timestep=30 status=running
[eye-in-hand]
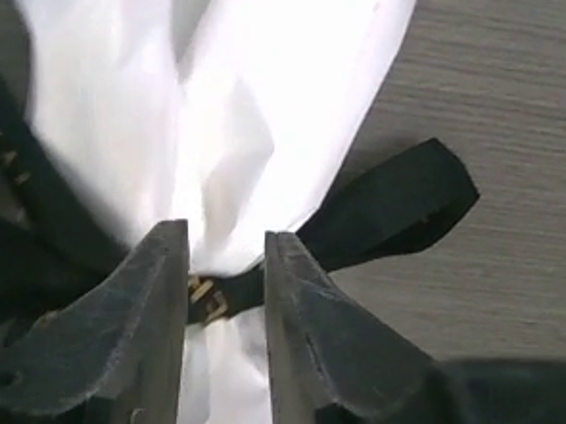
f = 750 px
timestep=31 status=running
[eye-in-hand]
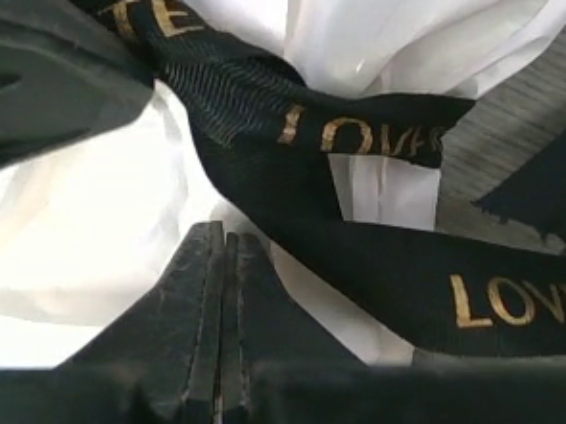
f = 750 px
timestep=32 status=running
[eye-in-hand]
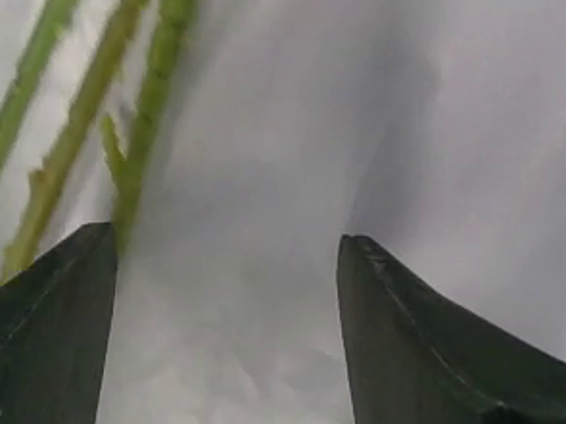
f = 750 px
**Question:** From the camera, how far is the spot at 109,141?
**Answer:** 15.1 cm.

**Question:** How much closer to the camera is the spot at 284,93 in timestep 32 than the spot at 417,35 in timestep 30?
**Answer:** 15.3 cm.

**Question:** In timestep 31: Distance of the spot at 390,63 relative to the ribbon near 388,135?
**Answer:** 1.4 cm.

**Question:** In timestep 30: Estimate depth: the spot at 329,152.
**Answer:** 22.8 cm.

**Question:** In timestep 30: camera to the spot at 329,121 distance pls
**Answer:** 22.5 cm.

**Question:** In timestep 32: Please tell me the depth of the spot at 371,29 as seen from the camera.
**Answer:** 13.9 cm.

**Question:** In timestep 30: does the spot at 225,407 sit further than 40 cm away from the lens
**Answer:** No.

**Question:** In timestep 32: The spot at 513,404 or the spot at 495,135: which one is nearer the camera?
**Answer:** The spot at 513,404.

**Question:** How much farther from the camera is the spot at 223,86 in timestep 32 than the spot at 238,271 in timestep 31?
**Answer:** 2.5 cm.

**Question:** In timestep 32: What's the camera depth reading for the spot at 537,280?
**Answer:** 15.3 cm.

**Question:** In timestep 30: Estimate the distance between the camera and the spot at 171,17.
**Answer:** 21.2 cm.

